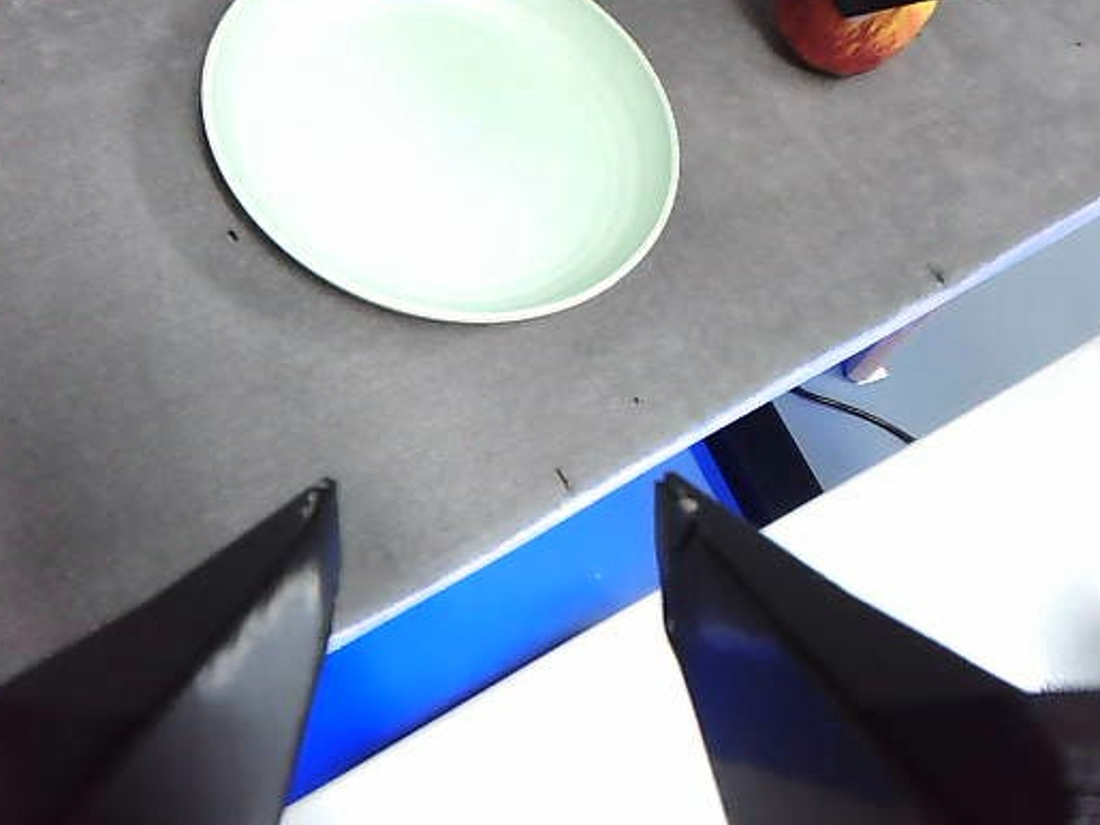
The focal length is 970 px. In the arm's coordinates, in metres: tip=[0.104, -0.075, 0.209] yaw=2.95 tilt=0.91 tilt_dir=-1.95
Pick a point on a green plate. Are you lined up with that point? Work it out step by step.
Green plate: at (436, 125)
Going straight down, the gripper lands at: (350, 729)
Offset right in the image ≈ 0.019 m
Offset up in the image ≈ 0.240 m
Image right, in the arm's axes = (cos(yaw), sin(yaw)) = (cos(2.95), sin(2.95)) = (-0.982, 0.190)
Image up, in the arm's axes = (-sin(yaw), cos(yaw)) = (-0.190, -0.982)
Move = offset right × image right + offset up × image up = 0.019 × (-0.982, 0.190) + 0.240 × (-0.190, -0.982) = (-0.064, -0.232) m
New position = tip + move = (0.104, -0.075) + (-0.064, -0.232) = (0.040, -0.307) m
Length of the move = √((-0.064)² + (-0.232)²) = 0.241 m
Lined up (within 0.02 m)? 0.241 ≥ 0.02, so no
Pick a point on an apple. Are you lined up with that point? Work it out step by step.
Apple: at (846, 45)
Going straight down, the gripper lands at: (350, 729)
Offset right in the image ≈ 0.214 m
Offset up in the image ≈ 0.304 m
Image right, in the arm's axes = (cos(yaw), sin(yaw)) = (cos(2.95), sin(2.95)) = (-0.982, 0.190)
Image up, in the arm's axes = (-sin(yaw), cos(yaw)) = (-0.190, -0.982)
Move = offset right × image right + offset up × image up = 0.214 × (-0.982, 0.190) + 0.304 × (-0.190, -0.982) = (-0.268, -0.258) m
New position = tip + move = (0.104, -0.075) + (-0.268, -0.258) = (-0.164, -0.333) m
Length of the move = √((-0.268)² + (-0.258)²) = 0.372 m
Lined up (within 0.02 m)? 0.372 ≥ 0.02, so no
